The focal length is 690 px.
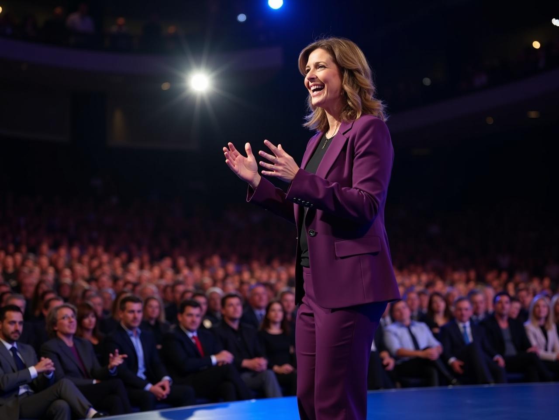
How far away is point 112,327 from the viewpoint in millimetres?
5844

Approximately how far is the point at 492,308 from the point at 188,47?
28.5 ft

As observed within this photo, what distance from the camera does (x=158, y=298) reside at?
234 inches

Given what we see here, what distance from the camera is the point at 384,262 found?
1.80 m

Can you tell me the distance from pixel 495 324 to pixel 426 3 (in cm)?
1072

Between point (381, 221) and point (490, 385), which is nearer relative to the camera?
point (381, 221)

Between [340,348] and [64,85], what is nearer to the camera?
[340,348]

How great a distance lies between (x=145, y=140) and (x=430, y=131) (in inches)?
262

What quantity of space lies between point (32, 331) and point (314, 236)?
408cm

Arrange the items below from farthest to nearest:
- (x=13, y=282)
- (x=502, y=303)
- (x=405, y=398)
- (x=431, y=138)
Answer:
(x=431, y=138)
(x=13, y=282)
(x=502, y=303)
(x=405, y=398)

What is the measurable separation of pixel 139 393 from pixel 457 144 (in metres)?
13.2

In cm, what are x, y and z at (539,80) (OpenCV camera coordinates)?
(457, -228, 1210)

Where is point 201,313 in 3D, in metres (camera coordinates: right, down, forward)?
(-0.64, 0.85, 5.64)

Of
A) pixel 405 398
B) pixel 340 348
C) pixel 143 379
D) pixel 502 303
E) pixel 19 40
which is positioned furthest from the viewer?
pixel 19 40

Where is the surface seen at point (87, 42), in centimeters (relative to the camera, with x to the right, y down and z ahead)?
(-374, -327, 1344)

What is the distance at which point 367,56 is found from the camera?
1636 cm

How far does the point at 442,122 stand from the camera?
1434 centimetres

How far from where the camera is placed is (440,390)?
163 inches

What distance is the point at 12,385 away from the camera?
13.3 ft

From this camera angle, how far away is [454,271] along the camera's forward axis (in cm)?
1152

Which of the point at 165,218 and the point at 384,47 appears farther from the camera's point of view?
the point at 384,47

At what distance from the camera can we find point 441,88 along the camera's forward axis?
14.4 meters

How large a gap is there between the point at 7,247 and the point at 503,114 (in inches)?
372
